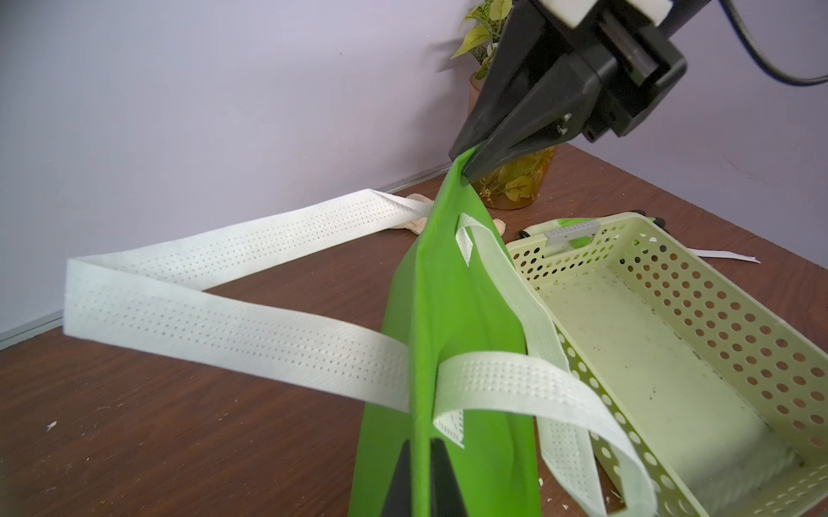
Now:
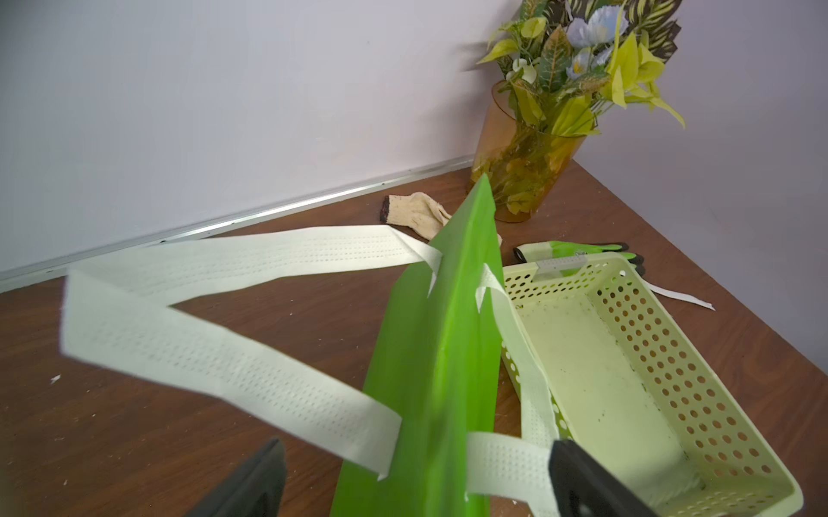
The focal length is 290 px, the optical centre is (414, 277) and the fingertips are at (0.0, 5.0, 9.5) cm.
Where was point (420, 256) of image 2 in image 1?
[410, 208]
